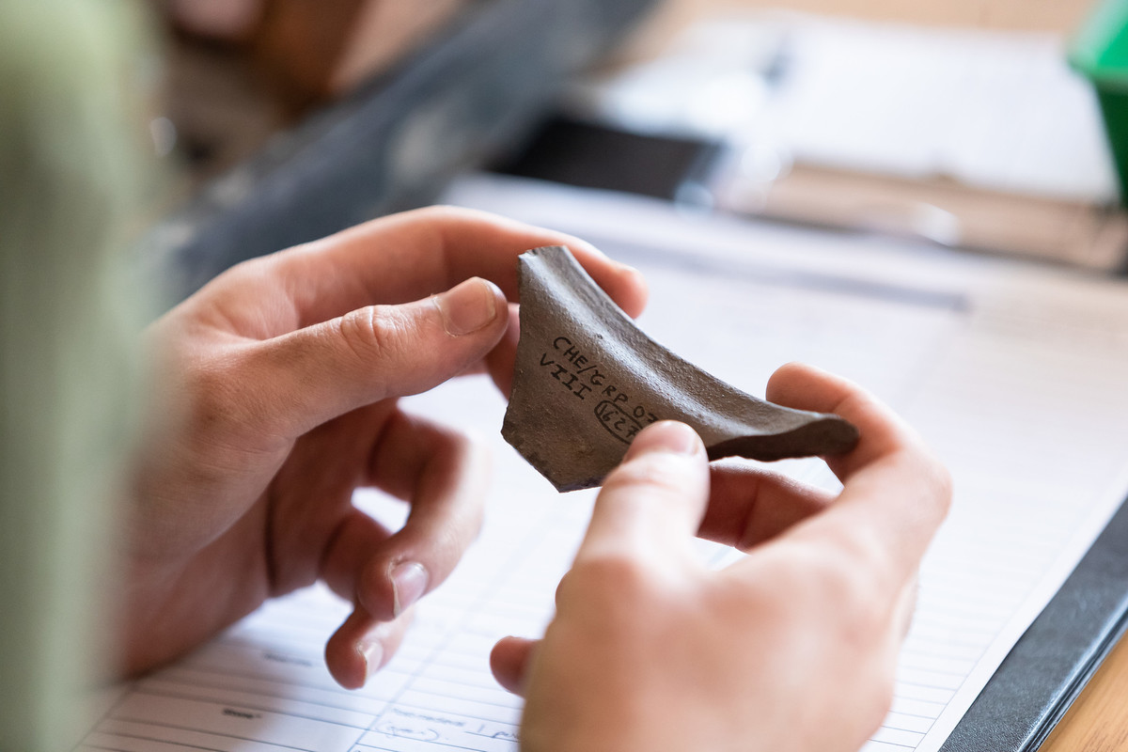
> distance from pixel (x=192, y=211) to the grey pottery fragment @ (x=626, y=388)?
The direct distance between pixel (x=192, y=211) and the grey pottery fragment @ (x=626, y=388) works out to 8.5 inches.
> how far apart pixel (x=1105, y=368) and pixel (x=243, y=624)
A string stretched from pixel (x=1105, y=368) to pixel (x=243, y=624) would measure 11.8 inches.
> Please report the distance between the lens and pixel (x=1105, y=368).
In this image, the depth of pixel (x=1105, y=368) is roughly 20.5 inches.
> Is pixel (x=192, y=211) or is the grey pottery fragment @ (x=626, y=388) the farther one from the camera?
For pixel (x=192, y=211) versus the grey pottery fragment @ (x=626, y=388), the deeper object is pixel (x=192, y=211).
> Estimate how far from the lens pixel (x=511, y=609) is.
Pixel (x=511, y=609) has a depth from the camera of 17.0 inches.
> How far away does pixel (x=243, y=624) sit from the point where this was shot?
In this image, the depth of pixel (x=243, y=624) is roughly 16.9 inches.
